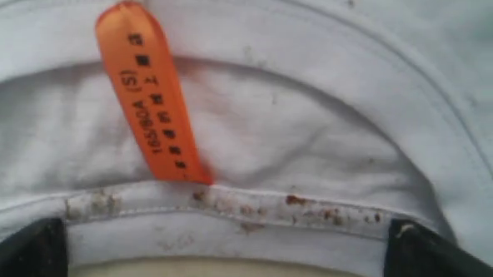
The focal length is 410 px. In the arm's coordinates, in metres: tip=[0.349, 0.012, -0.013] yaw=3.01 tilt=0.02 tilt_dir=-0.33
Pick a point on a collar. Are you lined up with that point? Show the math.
Collar: at (235, 216)
Going straight down, the gripper lands at: (230, 246)
Error right in the image ≈ 0.001 m
Error up in the image ≈ 0.011 m
Image right, in the arm's axes = (cos(yaw), sin(yaw)) = (cos(3.01), sin(3.01)) = (-0.991, 0.131)
Image up, in the arm's axes = (-sin(yaw), cos(yaw)) = (-0.131, -0.991)
Move = error right · image right + error up · image up = 0.001 · (-0.991, 0.131) + 0.011 · (-0.131, -0.991) = (-0.002, -0.011) m
Goal = tip + move = (0.349, 0.012) + (-0.002, -0.011) = (0.347, 0.001) m
Distance to move = √((-0.002)² + (-0.011)²) = 0.011 m
Lined up (within 0.02 m)? 0.011 < 0.02, so yes
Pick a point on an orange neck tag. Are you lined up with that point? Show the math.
Orange neck tag: at (147, 91)
Going straight down, the gripper lands at: (230, 246)
Error right in the image ≈ -0.020 m
Error up in the image ≈ 0.049 m
Image right, in the arm's axes = (cos(yaw), sin(yaw)) = (cos(3.01), sin(3.01)) = (-0.991, 0.131)
Image up, in the arm's axes = (-sin(yaw), cos(yaw)) = (-0.131, -0.991)
Move = error right · image right + error up · image up = -0.020 · (-0.991, 0.131) + 0.049 · (-0.131, -0.991) = (0.013, -0.051) m
Goal = tip + move = (0.349, 0.012) + (0.013, -0.051) = (0.362, -0.039) m
Distance to move = √(0.013² + (-0.051)²) = 0.053 m
Lined up (within 0.02 m)? 0.053 ≥ 0.02, so no
